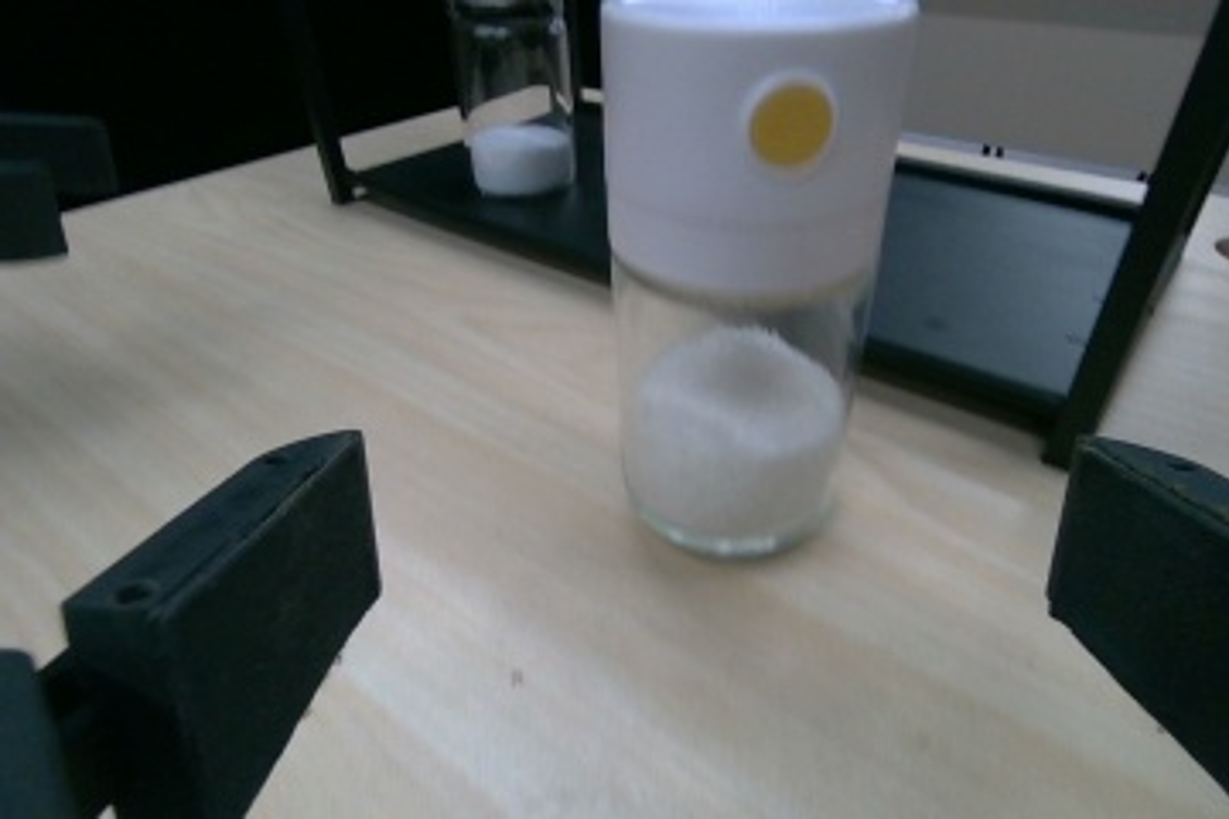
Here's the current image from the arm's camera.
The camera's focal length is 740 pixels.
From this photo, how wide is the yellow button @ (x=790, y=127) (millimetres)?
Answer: 14
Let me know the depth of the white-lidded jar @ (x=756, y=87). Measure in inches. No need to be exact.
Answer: 5
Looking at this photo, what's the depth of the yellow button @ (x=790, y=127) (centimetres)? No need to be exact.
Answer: 13
